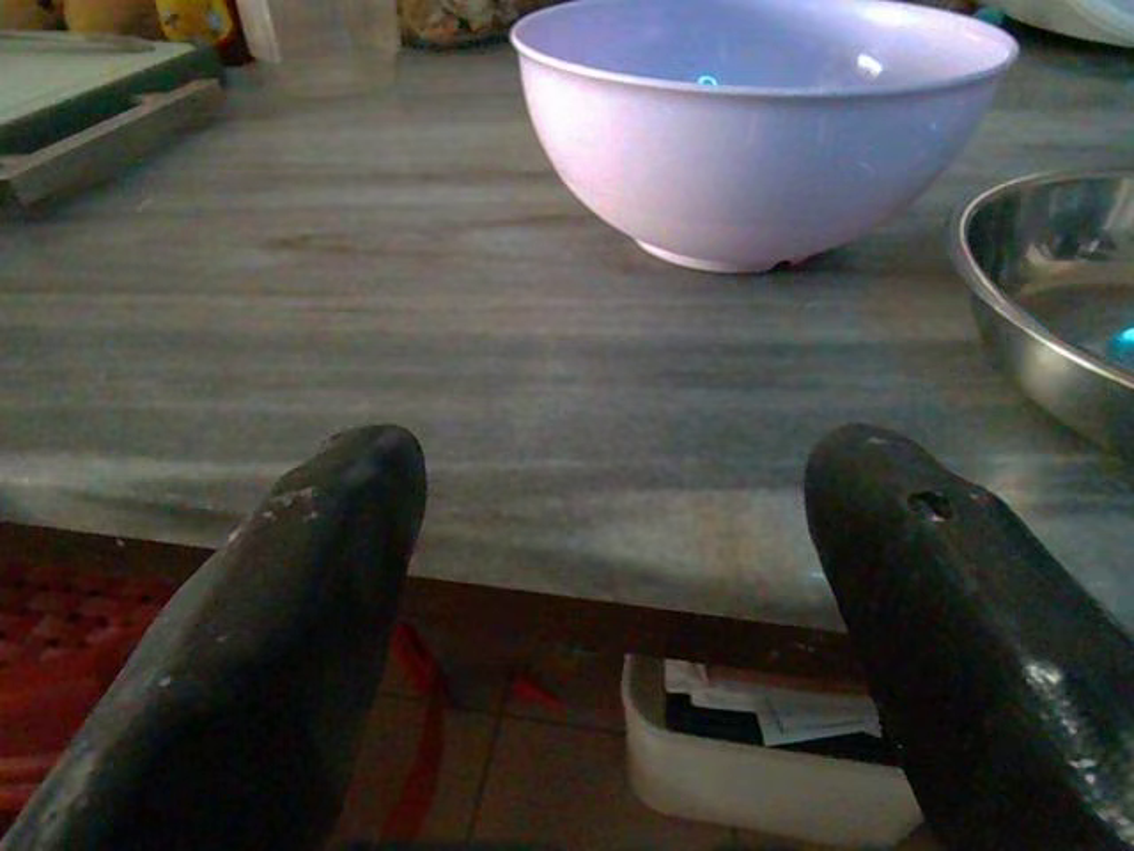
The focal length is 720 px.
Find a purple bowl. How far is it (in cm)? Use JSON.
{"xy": [761, 124], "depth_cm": 16.3}
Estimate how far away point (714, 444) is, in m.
0.164
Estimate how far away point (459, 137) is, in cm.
33.1
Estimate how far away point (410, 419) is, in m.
0.170
